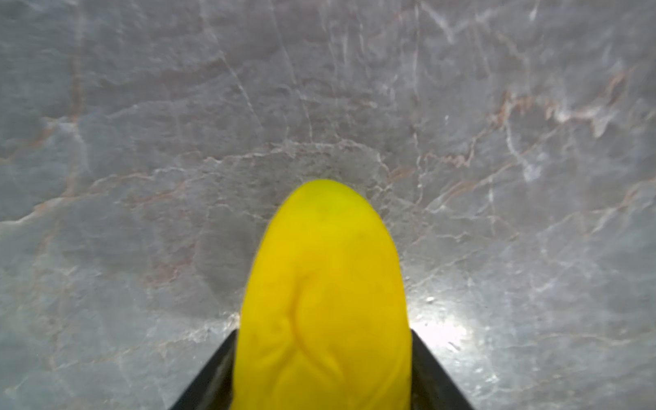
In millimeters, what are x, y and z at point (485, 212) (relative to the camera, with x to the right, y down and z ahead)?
(55, 2, 98)

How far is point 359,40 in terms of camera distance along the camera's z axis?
0.083 m

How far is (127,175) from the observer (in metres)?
0.091

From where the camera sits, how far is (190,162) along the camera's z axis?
3.56 inches

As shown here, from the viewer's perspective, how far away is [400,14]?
82mm

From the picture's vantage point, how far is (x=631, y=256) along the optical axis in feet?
0.344

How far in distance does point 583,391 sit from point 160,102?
0.628 ft

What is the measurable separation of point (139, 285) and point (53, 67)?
2.88 inches

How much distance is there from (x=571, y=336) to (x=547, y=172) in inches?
2.52

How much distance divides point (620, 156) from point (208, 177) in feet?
0.461

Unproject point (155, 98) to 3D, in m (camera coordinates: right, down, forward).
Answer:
(-0.056, -0.032, 0.085)

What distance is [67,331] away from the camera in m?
0.104

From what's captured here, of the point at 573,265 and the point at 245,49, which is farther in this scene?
the point at 573,265

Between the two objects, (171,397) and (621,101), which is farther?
(171,397)

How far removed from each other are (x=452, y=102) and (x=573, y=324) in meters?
0.094

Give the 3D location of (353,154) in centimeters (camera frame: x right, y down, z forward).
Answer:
(0.9, -1.6, 9.2)

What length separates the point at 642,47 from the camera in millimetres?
87

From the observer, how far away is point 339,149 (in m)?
0.091

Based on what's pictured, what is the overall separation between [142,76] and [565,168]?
0.471 ft

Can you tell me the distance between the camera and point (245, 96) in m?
0.086
